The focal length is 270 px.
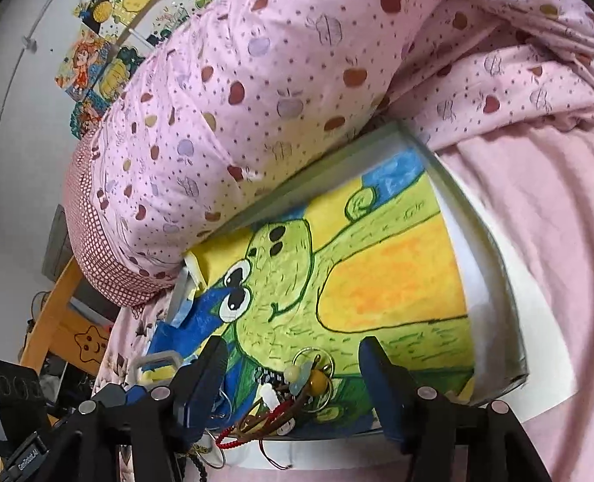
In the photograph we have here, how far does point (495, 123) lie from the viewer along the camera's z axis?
166mm

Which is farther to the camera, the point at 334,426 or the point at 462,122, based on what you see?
the point at 462,122

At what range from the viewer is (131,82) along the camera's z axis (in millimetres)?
309

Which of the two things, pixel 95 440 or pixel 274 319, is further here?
pixel 274 319

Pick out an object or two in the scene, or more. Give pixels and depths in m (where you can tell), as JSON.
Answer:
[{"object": "red cord bracelet", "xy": [232, 440]}, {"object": "yellow bead", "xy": [317, 377], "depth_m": 0.148}, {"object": "framed dinosaur painting", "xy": [383, 283], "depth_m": 0.179}, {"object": "pink sheet", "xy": [556, 274]}]

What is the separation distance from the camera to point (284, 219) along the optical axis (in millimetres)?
312

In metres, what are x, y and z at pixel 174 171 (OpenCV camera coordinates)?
(-0.119, -0.071, 0.236)

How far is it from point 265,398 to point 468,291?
0.498 feet

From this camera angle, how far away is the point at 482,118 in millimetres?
175

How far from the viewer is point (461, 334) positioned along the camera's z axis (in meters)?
0.12

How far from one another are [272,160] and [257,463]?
9.68 inches

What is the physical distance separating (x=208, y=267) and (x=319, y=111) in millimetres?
262

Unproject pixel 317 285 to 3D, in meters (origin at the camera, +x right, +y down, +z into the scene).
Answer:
(0.017, 0.037, 0.222)

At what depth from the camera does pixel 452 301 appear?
0.447ft

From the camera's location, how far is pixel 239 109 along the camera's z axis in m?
0.18

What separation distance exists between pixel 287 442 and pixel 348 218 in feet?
0.64

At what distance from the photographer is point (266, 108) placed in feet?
0.59

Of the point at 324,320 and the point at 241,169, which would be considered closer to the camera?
the point at 324,320
